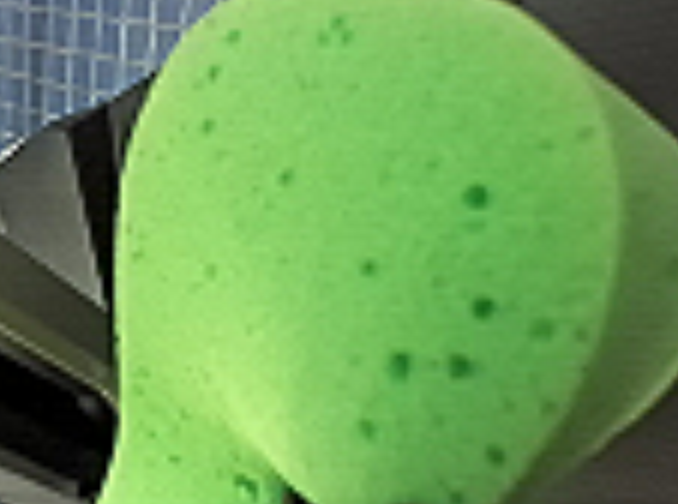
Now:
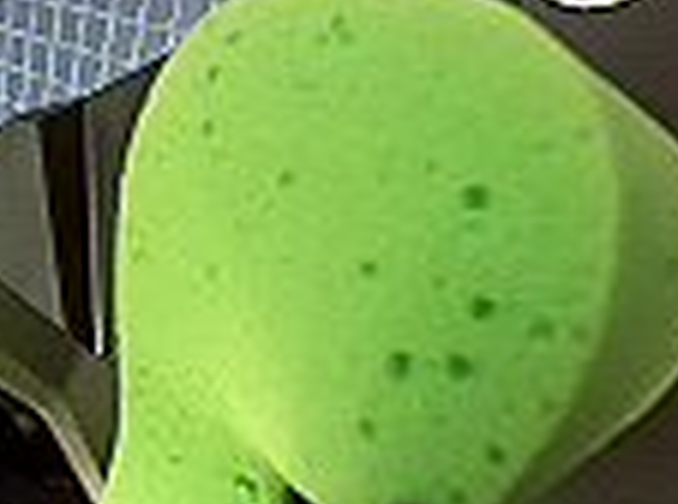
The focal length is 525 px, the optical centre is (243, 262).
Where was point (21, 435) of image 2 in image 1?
[86, 415]
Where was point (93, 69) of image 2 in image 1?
[110, 74]
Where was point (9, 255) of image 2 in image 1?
[50, 257]
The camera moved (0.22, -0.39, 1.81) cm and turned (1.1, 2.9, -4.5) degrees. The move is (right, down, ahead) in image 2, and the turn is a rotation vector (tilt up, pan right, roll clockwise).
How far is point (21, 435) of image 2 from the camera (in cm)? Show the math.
In image 1: (86, 415)
Lens distortion: small
Corrected for the turn = (86, 415) rotated by (-1.1, -2.9, 4.5) degrees = (43, 415)
Disparity in x = 43 - 21 = 22 px
Pixels from centre = 43 - 243 = -200 px
Depth = (focal length × move right - pixels from centre × move ahead) / disparity = (525 × 0.22 - (-200) × 1.81) / 22 = (115.5 - (-362)) / 22 = 477.5 / 22 = 21.7 cm
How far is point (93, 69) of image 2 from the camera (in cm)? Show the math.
In image 1: (110, 74)
Lens distortion: small
Corrected for the turn = (110, 74) rotated by (-1.1, -2.9, 4.5) degrees = (97, 72)
Disparity in x = 97 - 93 = 4 px, too small to triangulate
Estimated depth ≈ 73.2 cm
